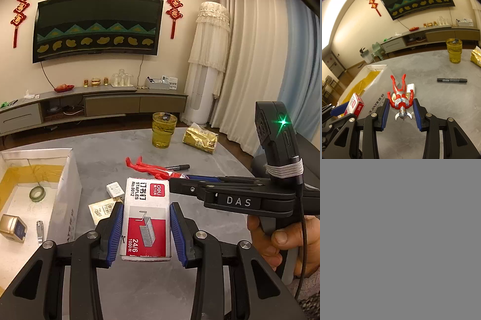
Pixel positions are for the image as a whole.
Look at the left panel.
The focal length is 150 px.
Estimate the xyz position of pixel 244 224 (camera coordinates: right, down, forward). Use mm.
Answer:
(229, 167, 331)

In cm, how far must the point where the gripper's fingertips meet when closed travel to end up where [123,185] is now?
26.9

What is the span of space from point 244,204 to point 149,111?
65.58 inches

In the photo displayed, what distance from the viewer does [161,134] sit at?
0.522 metres

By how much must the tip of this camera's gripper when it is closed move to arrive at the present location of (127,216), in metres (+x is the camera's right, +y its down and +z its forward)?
(-0.013, 0.003, -0.020)

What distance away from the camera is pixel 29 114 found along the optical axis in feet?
3.481

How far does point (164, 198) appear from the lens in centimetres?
12.5

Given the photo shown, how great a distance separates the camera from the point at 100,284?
0.591 feet

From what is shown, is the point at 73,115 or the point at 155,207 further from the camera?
the point at 73,115

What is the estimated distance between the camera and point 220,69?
4.917 feet

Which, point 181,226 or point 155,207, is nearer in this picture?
point 181,226

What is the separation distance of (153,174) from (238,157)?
1603 millimetres

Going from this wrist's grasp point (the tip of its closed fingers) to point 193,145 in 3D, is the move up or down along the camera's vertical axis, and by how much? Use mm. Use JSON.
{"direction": "up", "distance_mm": 100}

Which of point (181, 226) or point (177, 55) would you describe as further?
point (177, 55)

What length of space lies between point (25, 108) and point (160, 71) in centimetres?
167.1

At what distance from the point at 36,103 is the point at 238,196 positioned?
1681mm

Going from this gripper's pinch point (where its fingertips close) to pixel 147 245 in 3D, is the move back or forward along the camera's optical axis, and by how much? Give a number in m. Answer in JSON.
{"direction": "back", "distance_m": 0.030}

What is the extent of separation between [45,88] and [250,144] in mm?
2492

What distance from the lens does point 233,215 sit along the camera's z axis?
354 mm

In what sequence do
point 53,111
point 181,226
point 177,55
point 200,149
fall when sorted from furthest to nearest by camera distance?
point 177,55 → point 53,111 → point 200,149 → point 181,226

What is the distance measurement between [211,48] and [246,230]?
5.924 ft

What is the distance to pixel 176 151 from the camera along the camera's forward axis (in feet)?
1.817

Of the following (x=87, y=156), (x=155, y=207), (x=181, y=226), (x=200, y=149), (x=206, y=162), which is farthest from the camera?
(x=200, y=149)

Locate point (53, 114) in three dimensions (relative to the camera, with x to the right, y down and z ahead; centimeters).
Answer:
(-112.1, -50.5, 126.8)

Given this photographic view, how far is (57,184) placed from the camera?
319mm

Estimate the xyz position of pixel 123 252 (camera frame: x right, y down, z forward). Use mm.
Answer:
(-25, 67, 93)

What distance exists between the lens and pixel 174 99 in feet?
5.506
